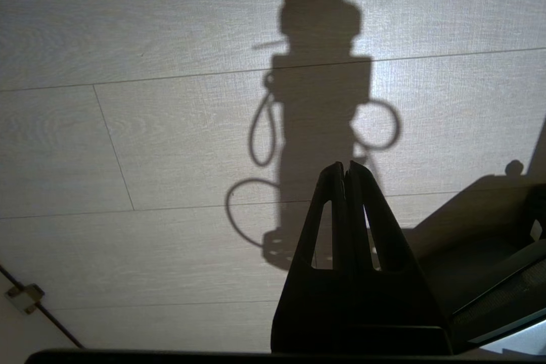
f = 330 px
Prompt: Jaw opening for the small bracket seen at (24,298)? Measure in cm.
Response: About 5.6 cm.

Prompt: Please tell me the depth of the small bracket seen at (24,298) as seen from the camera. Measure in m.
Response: About 0.576 m.

